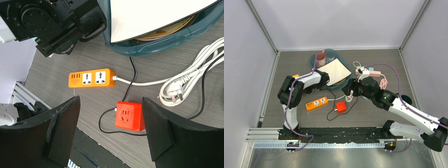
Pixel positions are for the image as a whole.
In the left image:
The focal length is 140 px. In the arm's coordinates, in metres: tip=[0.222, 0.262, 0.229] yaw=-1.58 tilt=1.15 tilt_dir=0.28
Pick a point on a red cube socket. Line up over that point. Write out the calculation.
Red cube socket: at (129, 115)
Spot straight below the gripper: (157, 106)
Error right in the picture ~ -0.047 m
Error up in the picture ~ -0.021 m
Picture right, in the arm's axes = (cos(yaw), sin(yaw)) = (cos(-1.58), sin(-1.58)) = (-0.009, -1.000)
Picture up, in the arm's axes = (-sin(yaw), cos(yaw)) = (1.000, -0.009)
Move = error right * picture right + error up * picture up = -0.047 * (-0.009, -1.000) + (-0.021) * (1.000, -0.009) = (-0.021, 0.047) m
Target = tip + move = (0.222, 0.262) + (-0.021, 0.047) = (0.201, 0.309) m
Length of the move = sqrt((-0.021)**2 + 0.047**2) = 0.051 m
Lined up before the move (within 0.02 m)? 0.051 >= 0.02, so no
